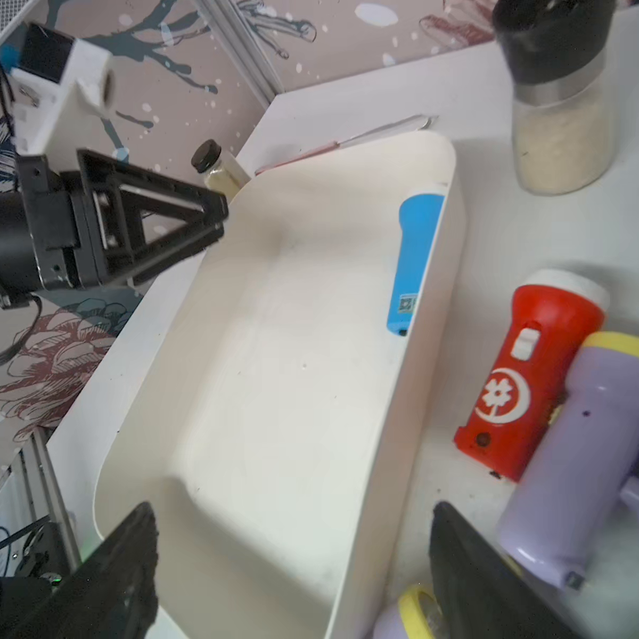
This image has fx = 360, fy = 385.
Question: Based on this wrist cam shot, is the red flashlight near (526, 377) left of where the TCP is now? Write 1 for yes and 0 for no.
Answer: 0

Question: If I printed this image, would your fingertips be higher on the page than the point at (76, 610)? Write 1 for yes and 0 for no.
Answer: 1

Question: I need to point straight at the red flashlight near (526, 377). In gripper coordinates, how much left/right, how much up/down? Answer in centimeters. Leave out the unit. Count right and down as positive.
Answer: [13.3, 3.4]

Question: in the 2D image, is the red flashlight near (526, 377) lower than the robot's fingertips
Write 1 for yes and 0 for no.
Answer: 0

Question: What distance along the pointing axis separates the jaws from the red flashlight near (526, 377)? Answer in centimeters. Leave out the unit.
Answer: 10.8

